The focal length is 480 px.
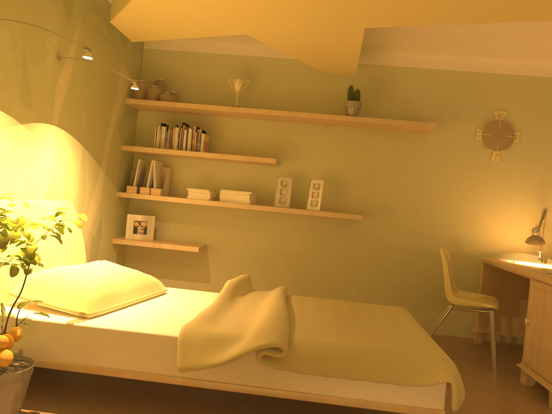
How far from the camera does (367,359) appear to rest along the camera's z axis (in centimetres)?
202

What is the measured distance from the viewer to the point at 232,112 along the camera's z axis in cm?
403

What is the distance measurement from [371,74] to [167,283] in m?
2.61

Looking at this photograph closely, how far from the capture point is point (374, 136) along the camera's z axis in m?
4.20

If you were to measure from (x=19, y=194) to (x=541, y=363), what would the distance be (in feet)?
10.6

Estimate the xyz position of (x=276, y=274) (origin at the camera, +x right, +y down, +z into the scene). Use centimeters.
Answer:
(1, 60, 427)

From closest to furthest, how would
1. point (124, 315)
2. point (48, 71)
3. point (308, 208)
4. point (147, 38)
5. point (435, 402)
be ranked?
point (435, 402) → point (124, 315) → point (48, 71) → point (147, 38) → point (308, 208)

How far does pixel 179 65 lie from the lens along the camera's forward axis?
4.34 m

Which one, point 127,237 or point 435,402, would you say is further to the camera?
point 127,237

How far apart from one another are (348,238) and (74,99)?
8.04ft

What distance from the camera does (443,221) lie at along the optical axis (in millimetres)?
4157

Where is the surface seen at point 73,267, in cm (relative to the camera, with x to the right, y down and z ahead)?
(-108, 32, 256)

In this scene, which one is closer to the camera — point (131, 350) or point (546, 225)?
point (131, 350)

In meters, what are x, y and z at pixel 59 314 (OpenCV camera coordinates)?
(-1.04, 0.51, 2.29)

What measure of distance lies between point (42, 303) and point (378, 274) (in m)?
2.78

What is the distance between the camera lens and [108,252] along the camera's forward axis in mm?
4009

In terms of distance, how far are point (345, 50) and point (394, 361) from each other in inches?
90.4

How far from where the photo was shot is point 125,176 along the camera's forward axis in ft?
13.9

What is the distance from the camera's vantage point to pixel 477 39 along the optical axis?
365 centimetres

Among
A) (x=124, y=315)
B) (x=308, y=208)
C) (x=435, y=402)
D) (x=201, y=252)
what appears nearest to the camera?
(x=435, y=402)

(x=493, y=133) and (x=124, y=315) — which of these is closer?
(x=124, y=315)

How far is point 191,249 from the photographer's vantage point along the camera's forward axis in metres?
4.03

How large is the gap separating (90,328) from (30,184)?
115 centimetres
